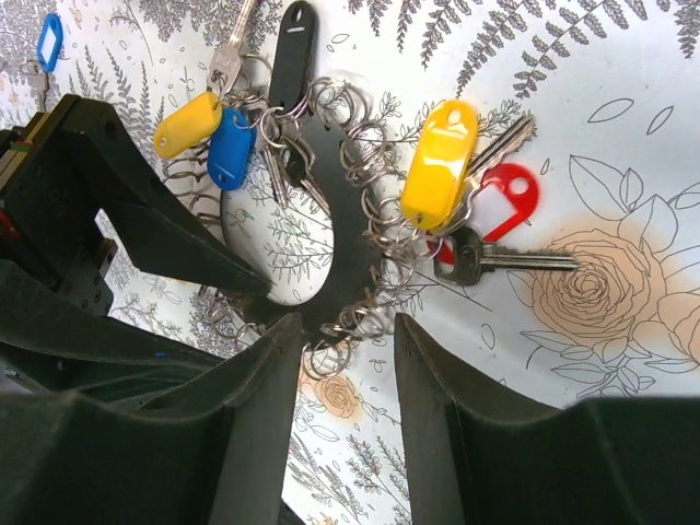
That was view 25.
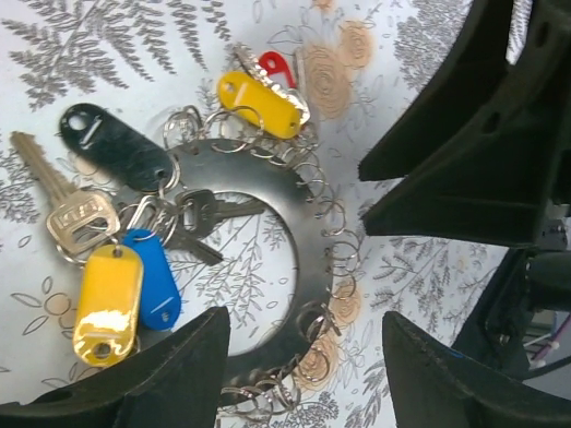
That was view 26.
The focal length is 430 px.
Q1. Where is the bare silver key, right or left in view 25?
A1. right

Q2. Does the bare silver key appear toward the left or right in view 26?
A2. left

